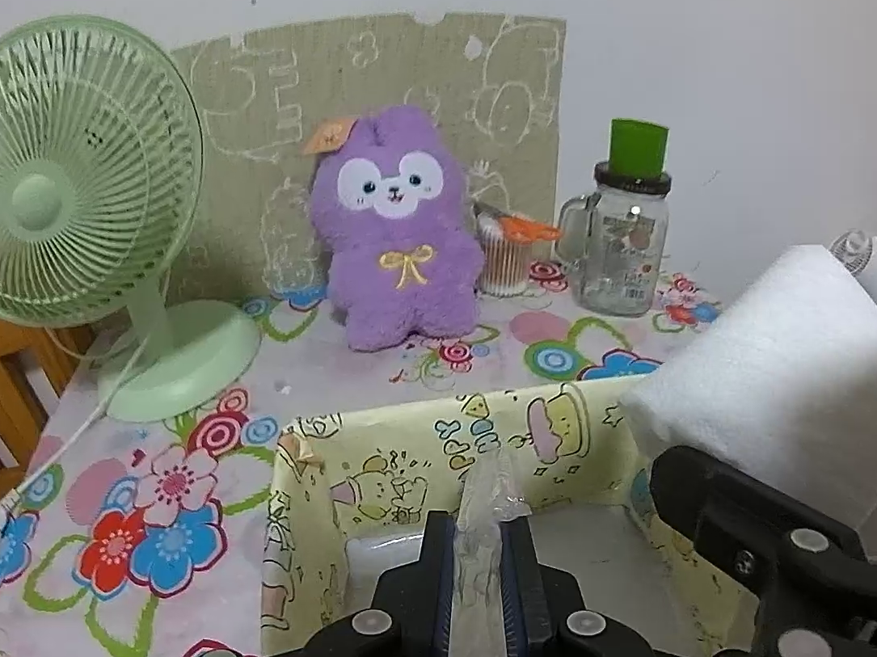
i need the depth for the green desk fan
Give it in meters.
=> 0.219 m
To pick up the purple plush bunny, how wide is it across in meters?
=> 0.119 m
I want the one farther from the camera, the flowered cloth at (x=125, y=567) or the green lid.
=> The green lid
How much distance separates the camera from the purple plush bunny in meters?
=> 0.387 m
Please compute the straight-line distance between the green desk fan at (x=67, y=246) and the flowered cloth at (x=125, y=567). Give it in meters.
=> 0.206 m
